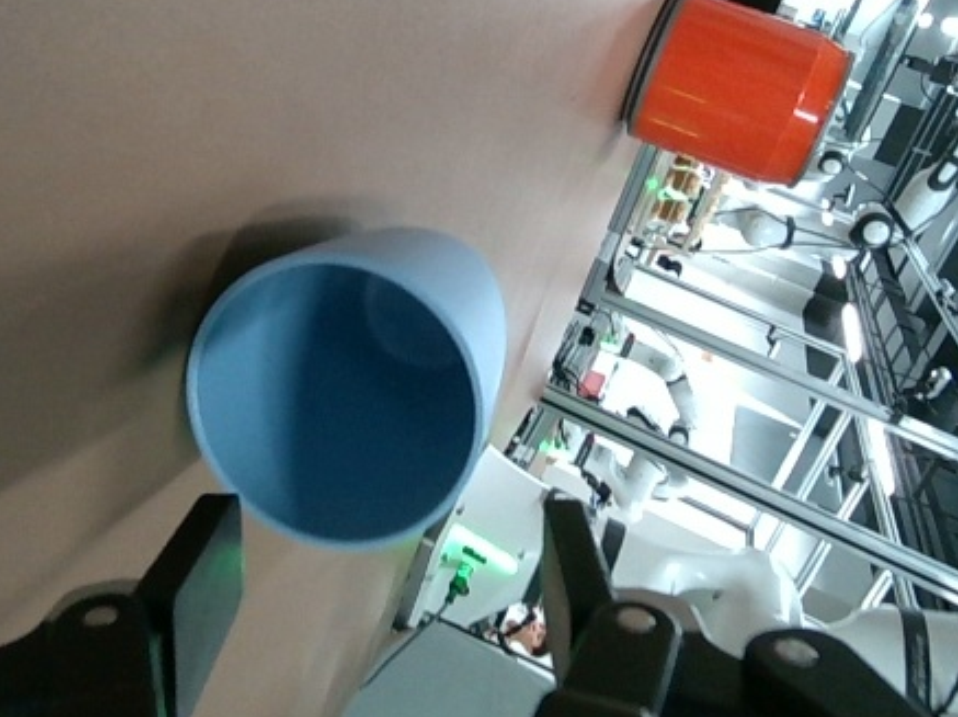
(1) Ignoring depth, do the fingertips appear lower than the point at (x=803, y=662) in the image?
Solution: No
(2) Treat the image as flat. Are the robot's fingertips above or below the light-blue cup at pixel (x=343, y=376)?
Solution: Below
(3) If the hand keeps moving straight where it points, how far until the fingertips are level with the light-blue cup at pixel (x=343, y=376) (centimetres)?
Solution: Approx. 10.2 cm
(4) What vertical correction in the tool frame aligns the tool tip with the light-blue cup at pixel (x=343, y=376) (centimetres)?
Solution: 1.4 cm up
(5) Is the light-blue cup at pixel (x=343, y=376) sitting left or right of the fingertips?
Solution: Left
